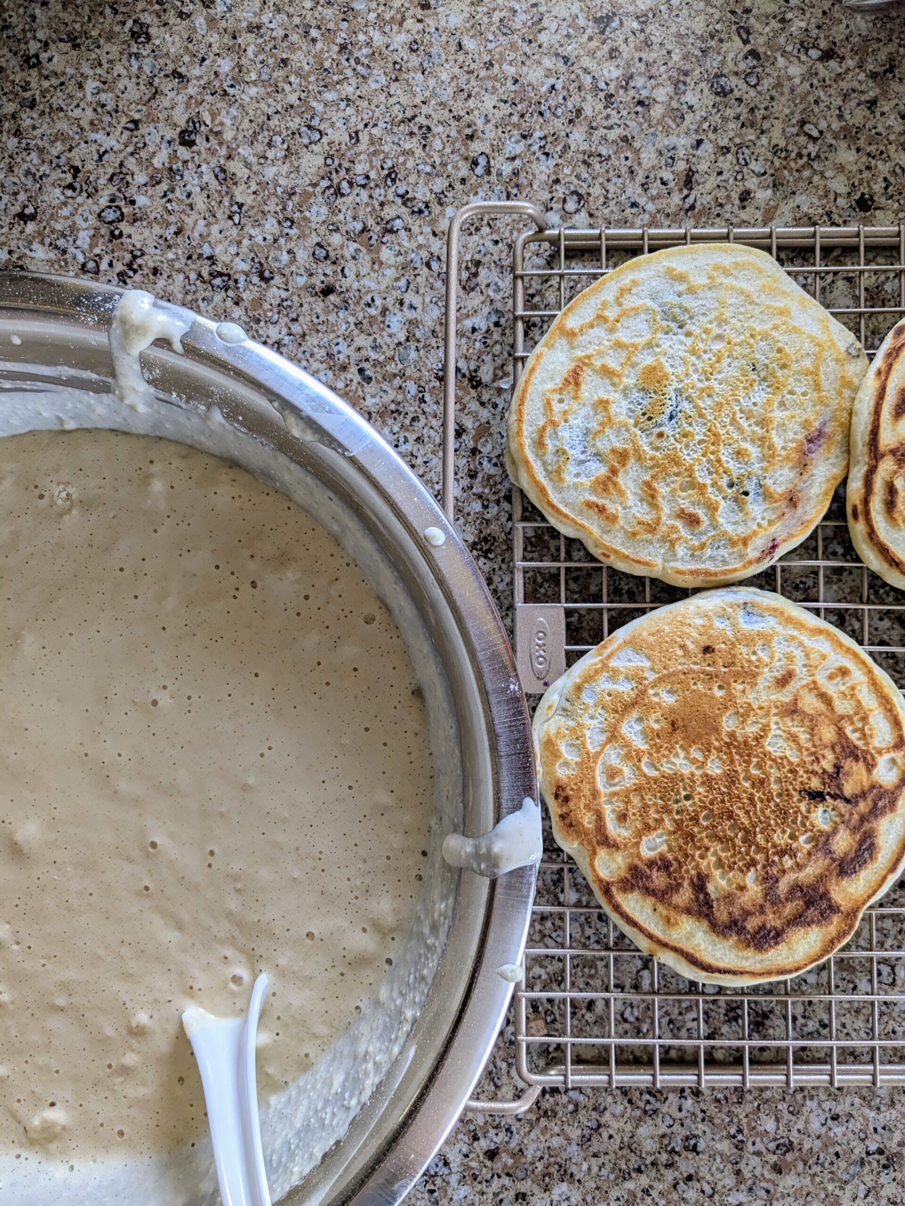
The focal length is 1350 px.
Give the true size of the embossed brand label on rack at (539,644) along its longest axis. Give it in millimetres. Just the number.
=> 31
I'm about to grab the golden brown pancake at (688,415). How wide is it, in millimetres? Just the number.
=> 119
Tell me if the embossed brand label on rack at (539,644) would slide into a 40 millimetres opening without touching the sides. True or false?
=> true
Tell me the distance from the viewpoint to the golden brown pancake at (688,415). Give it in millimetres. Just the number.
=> 458
